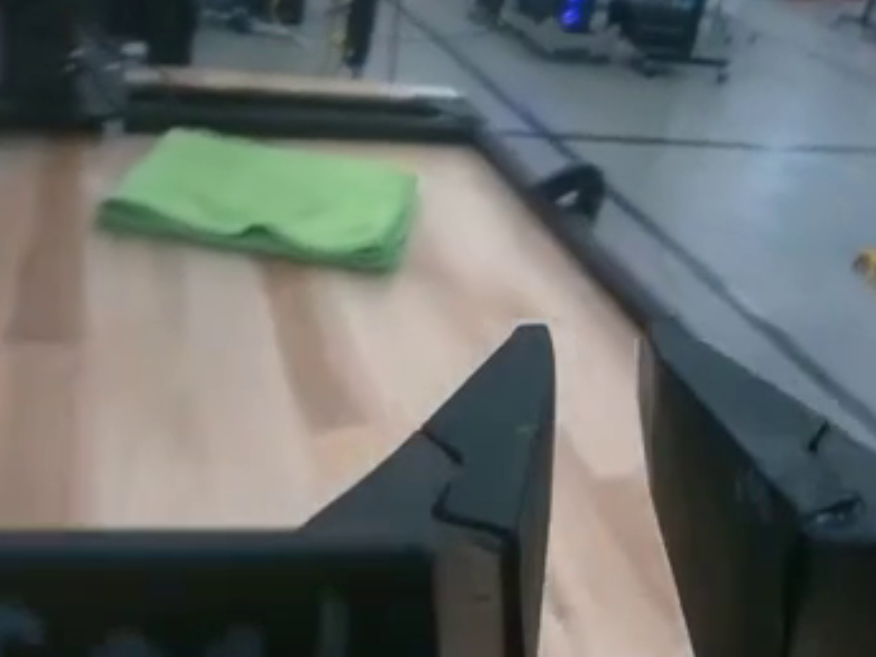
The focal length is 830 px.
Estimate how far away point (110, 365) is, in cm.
40.8
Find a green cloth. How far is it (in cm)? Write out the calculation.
Location: (220, 192)
Opposite edges: (126, 176), (411, 222)
Apparent size = √((411 − 126)² + (222 − 176)²) = 289 px
Real size ≈ 19.2 cm
Distance from the camera = focal length × real size ÷ apparent size = 830 × 19.2 ÷ 289 = 55.1 cm
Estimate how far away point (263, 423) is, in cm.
39.4
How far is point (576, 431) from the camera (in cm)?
43.6
